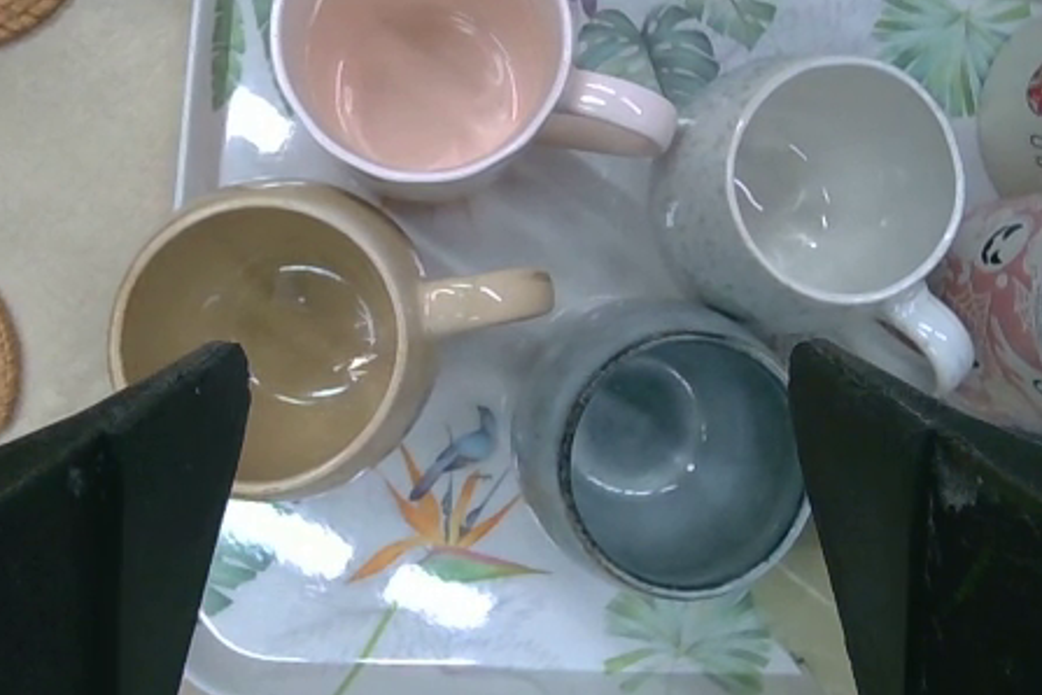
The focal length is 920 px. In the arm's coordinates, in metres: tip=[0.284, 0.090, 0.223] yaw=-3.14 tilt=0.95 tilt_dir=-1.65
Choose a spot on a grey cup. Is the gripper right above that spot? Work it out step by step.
Grey cup: at (835, 190)
Where the gripper would land: (473, 336)
Offset right in the picture ≈ 0.146 m
Offset up in the picture ≈ 0.055 m
Picture right, in the arm's axes = (cos(yaw), sin(yaw)) = (cos(-3.14), sin(-3.14)) = (-1.000, -0.002)
Picture up, in the arm's axes = (-sin(yaw), cos(yaw)) = (0.002, -1.000)
Move = offset right × picture right + offset up × picture up = 0.146 × (-1.000, -0.002) + 0.055 × (0.002, -1.000) = (-0.146, -0.055) m
Goal = tip + move = (0.284, 0.090) + (-0.146, -0.055) = (0.138, 0.035) m
Length of the move = √((-0.146)² + (-0.055)²) = 0.156 m
Lined up (within 0.02 m)? 0.156 ≥ 0.02, so no
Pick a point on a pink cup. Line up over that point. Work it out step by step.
Pink cup: at (423, 40)
Where the gripper would land: (473, 336)
Offset right in the picture ≈ -0.016 m
Offset up in the picture ≈ 0.108 m
Picture right, in the arm's axes = (cos(yaw), sin(yaw)) = (cos(-3.14), sin(-3.14)) = (-1.000, -0.002)
Picture up, in the arm's axes = (-sin(yaw), cos(yaw)) = (0.002, -1.000)
Move = offset right × picture right + offset up × picture up = -0.016 × (-1.000, -0.002) + 0.108 × (0.002, -1.000) = (0.016, -0.108) m
Goal = tip + move = (0.284, 0.090) + (0.016, -0.108) = (0.300, -0.018) m
Length of the move = √(0.016² + (-0.108)²) = 0.109 m
Lined up already (within 0.02 m)? 0.109 ≥ 0.02, so no
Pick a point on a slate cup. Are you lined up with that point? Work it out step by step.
Slate cup: at (667, 446)
Where the gripper would land: (473, 336)
Offset right in the picture ≈ 0.078 m
Offset up in the picture ≈ -0.044 m
Picture right, in the arm's axes = (cos(yaw), sin(yaw)) = (cos(-3.14), sin(-3.14)) = (-1.000, -0.002)
Picture up, in the arm's axes = (-sin(yaw), cos(yaw)) = (0.002, -1.000)
Move = offset right × picture right + offset up × picture up = 0.078 × (-1.000, -0.002) + (-0.044) × (0.002, -1.000) = (-0.078, 0.044) m
Goal = tip + move = (0.284, 0.090) + (-0.078, 0.044) = (0.206, 0.134) m
Length of the move = √((-0.078)² + 0.044²) = 0.090 m
Lined up (within 0.02 m)? 0.090 ≥ 0.02, so no
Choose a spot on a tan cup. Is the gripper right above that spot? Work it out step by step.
Tan cup: at (259, 330)
Where the gripper would land: (473, 336)
Offset right in the picture ≈ -0.074 m
Offset up in the picture ≈ 0.001 m
Picture right, in the arm's axes = (cos(yaw), sin(yaw)) = (cos(-3.14), sin(-3.14)) = (-1.000, -0.002)
Picture up, in the arm's axes = (-sin(yaw), cos(yaw)) = (0.002, -1.000)
Move = offset right × picture right + offset up × picture up = -0.074 × (-1.000, -0.002) + 0.001 × (0.002, -1.000) = (0.074, -0.001) m
Goal = tip + move = (0.284, 0.090) + (0.074, -0.001) = (0.358, 0.089) m
Length of the move = √(0.074² + (-0.001)²) = 0.074 m
Lined up (within 0.02 m)? 0.074 ≥ 0.02, so no
